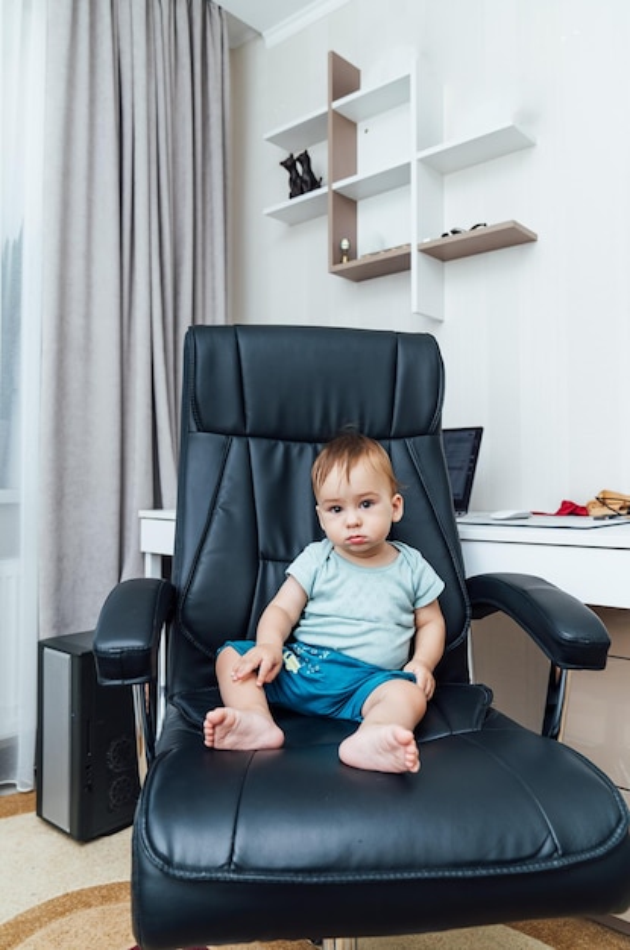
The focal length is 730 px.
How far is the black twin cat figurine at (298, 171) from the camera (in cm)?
238.9
